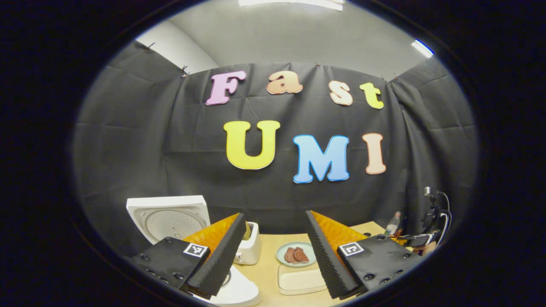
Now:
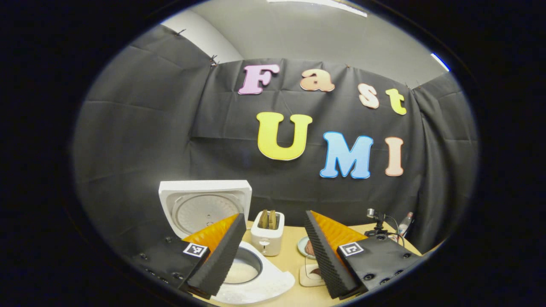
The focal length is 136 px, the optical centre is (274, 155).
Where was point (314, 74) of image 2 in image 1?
[281, 76]
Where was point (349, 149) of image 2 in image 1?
[323, 151]
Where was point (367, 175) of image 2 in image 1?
[345, 176]
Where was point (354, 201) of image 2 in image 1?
[334, 204]
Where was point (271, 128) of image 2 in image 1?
[238, 138]
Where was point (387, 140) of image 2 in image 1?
[364, 137]
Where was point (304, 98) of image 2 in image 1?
[271, 103]
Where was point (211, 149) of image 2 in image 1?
[184, 163]
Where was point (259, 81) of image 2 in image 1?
[226, 89]
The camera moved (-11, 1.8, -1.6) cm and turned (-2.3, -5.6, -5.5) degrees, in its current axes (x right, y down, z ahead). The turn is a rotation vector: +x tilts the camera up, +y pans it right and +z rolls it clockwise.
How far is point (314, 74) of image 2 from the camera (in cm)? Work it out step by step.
Match in image 1: (281, 76)
Lens distortion: too large to triangulate
Depth ≈ 85.2 cm
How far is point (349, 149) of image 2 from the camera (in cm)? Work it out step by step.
Match in image 1: (323, 151)
Lens distortion: too large to triangulate
Depth ≈ 80.7 cm
